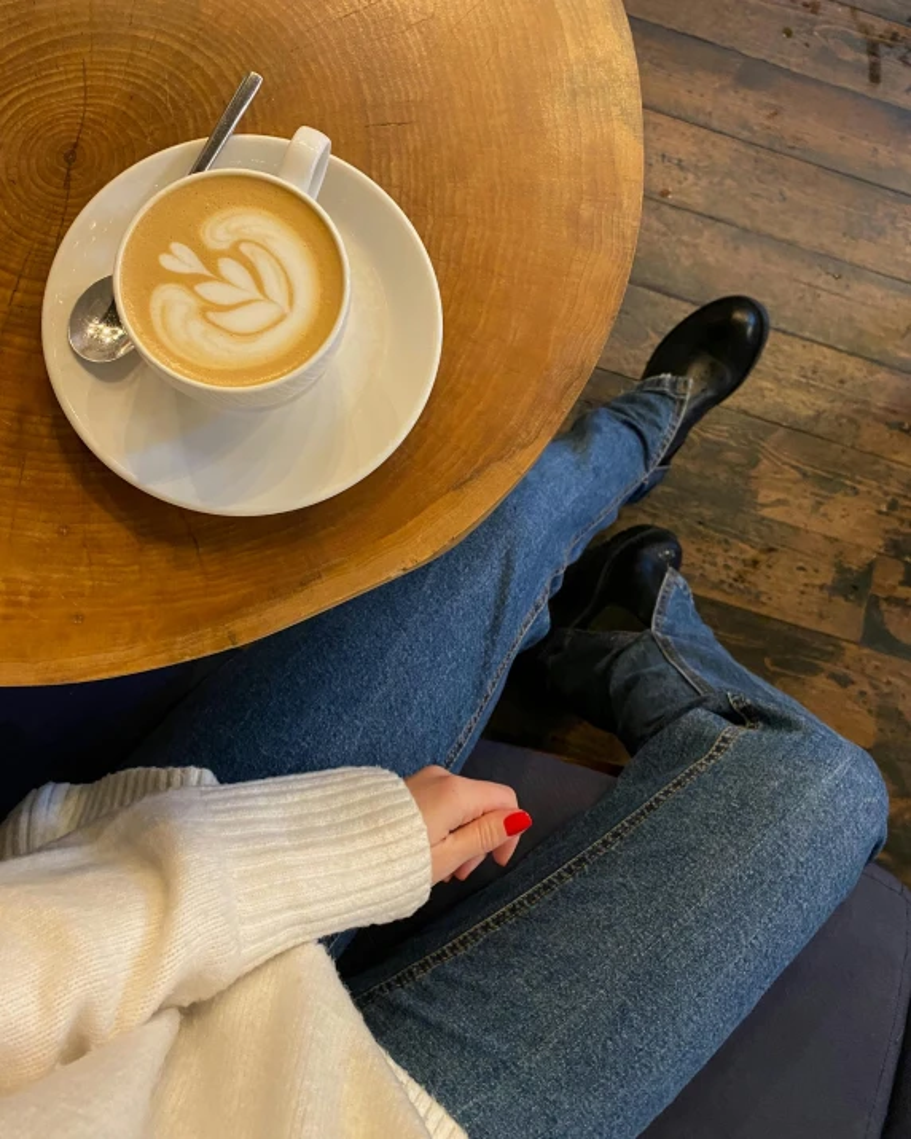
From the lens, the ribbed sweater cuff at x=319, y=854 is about 581 millimeters away.
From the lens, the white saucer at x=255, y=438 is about 539 millimeters away.
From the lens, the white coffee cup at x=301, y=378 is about 504 millimeters away.
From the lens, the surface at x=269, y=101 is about 562 millimeters away.
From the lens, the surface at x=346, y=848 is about 587 millimeters away.
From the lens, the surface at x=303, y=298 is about 510 millimeters away.
